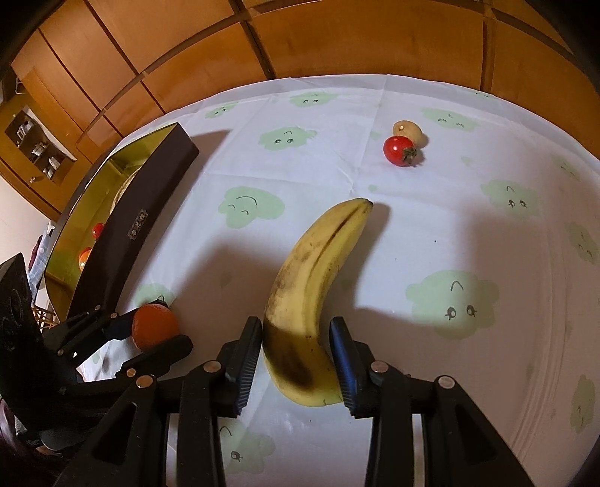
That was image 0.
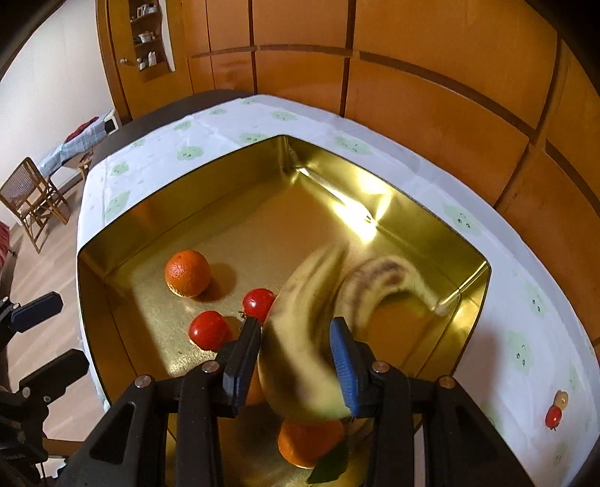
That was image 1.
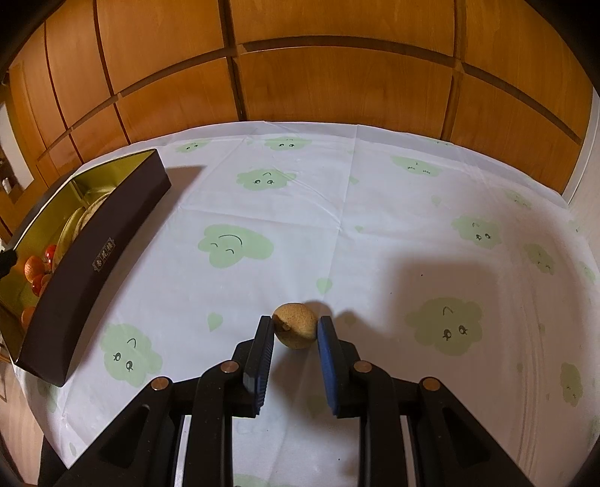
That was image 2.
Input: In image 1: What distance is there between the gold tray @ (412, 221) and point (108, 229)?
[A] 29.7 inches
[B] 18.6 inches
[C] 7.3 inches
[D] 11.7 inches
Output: [D] 11.7 inches
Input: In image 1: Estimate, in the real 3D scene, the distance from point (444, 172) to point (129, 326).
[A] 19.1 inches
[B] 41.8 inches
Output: [A] 19.1 inches
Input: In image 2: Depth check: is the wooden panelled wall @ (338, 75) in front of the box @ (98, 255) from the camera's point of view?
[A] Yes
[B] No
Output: [B] No
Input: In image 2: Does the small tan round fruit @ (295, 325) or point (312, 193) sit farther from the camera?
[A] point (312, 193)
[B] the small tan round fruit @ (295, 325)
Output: [A] point (312, 193)
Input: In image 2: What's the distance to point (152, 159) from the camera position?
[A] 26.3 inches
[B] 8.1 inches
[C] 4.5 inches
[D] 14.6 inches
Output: [B] 8.1 inches
